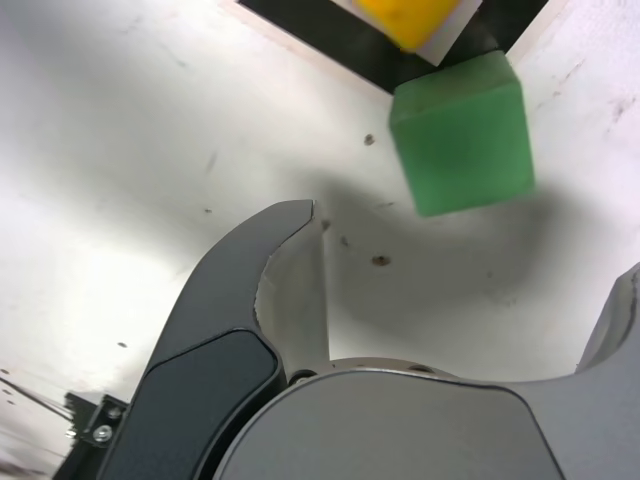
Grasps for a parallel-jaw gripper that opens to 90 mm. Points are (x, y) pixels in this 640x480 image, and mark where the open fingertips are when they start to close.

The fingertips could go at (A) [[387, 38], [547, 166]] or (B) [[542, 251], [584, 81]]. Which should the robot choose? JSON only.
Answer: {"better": "A", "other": "slips"}

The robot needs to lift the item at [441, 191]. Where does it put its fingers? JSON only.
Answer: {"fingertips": [[379, 147], [549, 96]]}

